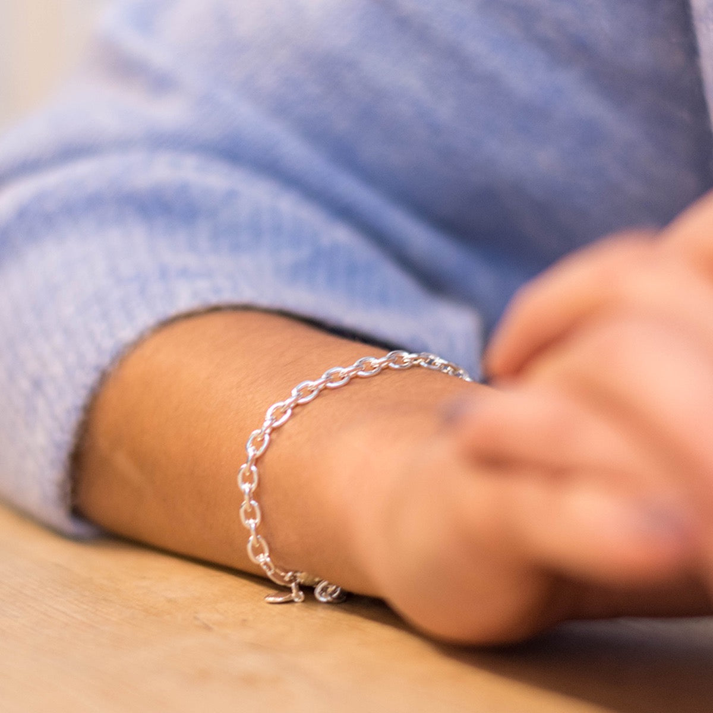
(1) Let's figure out how wide the silver chain bracelet is. Use a full sentence.
Solution: The breadth of the silver chain bracelet is about 5.8 centimeters.
